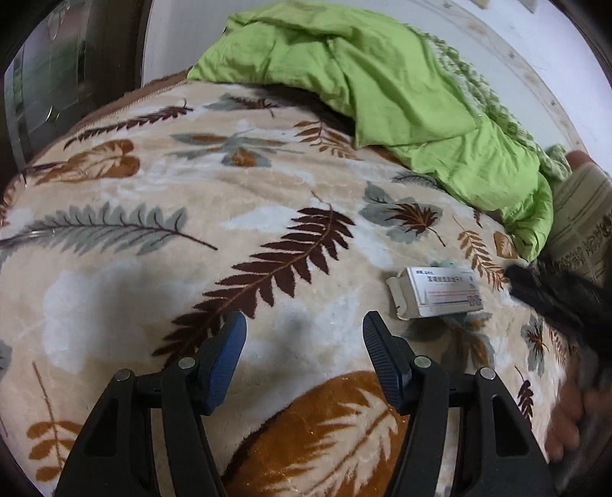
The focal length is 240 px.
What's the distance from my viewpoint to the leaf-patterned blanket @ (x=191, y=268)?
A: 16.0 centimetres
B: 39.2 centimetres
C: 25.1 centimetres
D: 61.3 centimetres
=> A: 16.0 centimetres
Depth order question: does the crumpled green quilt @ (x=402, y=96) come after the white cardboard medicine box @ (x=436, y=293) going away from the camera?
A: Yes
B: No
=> A: Yes
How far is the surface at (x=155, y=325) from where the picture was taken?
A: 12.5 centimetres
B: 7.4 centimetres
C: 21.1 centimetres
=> A: 12.5 centimetres
